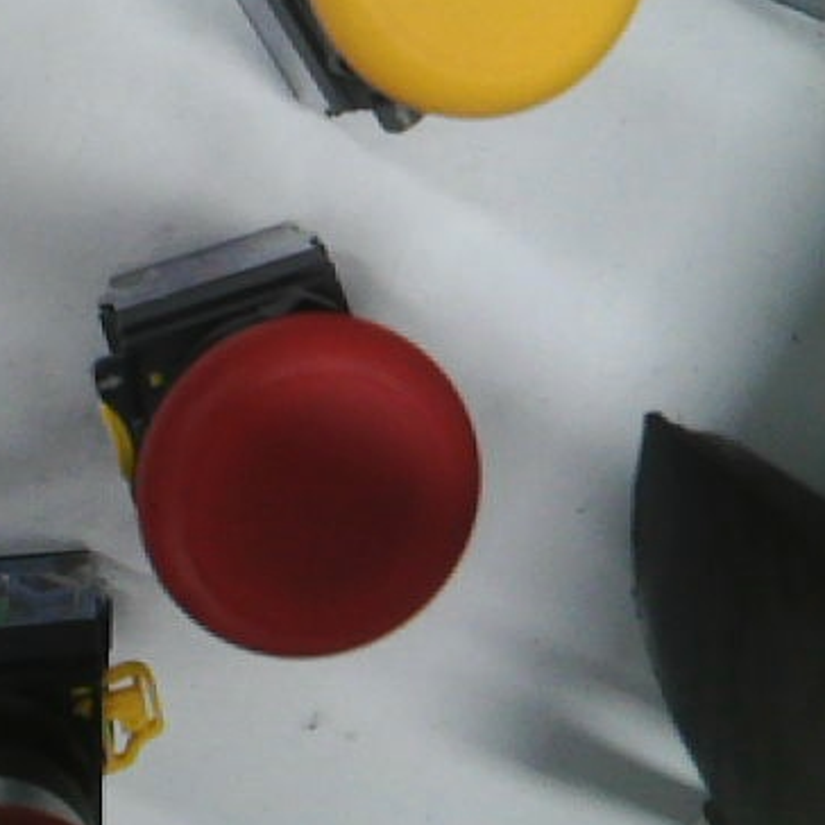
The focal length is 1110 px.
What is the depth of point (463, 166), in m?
0.199
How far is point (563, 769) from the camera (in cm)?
22.4
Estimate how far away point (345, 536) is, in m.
0.121
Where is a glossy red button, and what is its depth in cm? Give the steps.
Location: (311, 461)
Edges: (139, 485), (479, 485)
Apparent size = 479 - 139 = 340 px
True size ≈ 3.8 cm
Depth = focal length * true size / apparent size = 1110 * 3.8 / 340 = 12.4 cm
